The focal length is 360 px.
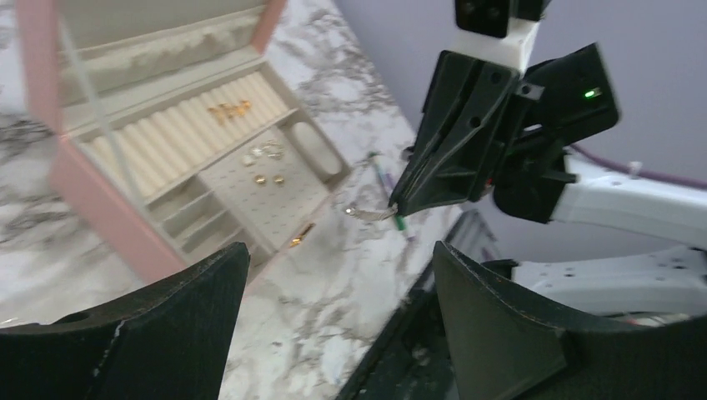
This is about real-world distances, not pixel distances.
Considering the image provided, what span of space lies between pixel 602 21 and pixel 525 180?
0.412 metres

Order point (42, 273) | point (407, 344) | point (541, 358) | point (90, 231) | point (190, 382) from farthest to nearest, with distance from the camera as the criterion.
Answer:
1. point (407, 344)
2. point (90, 231)
3. point (42, 273)
4. point (190, 382)
5. point (541, 358)

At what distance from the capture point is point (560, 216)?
35.5cm

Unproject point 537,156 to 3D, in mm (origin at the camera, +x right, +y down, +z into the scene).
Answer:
(167, -44, 332)

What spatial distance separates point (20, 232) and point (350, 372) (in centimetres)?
34.7

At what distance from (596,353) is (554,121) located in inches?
12.14

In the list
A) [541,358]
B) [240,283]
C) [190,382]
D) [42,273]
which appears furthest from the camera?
[42,273]

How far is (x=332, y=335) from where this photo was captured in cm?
43.4

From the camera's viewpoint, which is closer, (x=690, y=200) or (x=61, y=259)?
(x=61, y=259)

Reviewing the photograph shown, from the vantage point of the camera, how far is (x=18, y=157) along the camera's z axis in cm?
28.8

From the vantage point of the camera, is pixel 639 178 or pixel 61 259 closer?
pixel 61 259

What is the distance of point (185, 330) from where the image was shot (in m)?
0.094

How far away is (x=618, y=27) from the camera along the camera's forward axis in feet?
1.826

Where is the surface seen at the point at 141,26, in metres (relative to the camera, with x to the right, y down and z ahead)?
(-0.152, -0.126, 0.252)

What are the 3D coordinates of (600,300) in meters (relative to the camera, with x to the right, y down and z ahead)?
(0.284, 0.112, 0.417)

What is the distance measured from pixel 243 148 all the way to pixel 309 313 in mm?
204

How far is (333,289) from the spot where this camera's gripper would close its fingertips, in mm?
326

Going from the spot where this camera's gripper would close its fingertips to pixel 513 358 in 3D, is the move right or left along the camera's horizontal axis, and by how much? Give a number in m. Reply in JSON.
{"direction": "right", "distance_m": 0.040}

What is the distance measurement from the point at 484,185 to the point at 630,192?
165mm

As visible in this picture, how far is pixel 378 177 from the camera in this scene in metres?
0.617

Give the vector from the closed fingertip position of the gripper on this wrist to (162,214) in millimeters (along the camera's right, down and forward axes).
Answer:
(-147, -11, 135)

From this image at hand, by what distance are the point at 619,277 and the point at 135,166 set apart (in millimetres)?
504

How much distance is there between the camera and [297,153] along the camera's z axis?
0.396 metres

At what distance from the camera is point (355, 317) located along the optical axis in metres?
0.468

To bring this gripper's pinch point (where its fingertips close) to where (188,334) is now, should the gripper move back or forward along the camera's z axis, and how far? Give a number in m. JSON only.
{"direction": "back", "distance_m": 0.054}

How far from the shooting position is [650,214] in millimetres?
336
